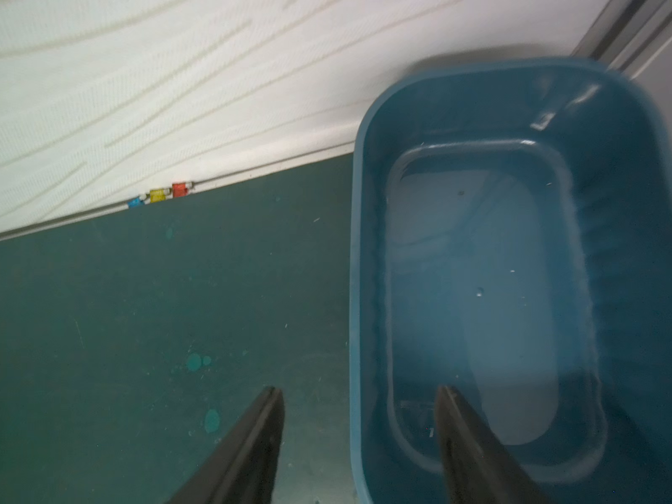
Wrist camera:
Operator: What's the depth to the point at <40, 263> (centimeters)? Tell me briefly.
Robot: Roughly 29.1 cm.
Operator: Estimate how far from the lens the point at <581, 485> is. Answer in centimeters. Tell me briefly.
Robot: About 17.2 cm from the camera.
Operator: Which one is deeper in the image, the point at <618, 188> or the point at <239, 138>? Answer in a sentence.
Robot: My answer is the point at <239, 138>.
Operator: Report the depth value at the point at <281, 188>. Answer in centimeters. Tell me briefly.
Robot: 25.7 cm or so.
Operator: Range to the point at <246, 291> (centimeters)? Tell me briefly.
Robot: Looks like 24.4 cm.
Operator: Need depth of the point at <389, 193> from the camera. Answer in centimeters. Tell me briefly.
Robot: Roughly 23.5 cm from the viewpoint.
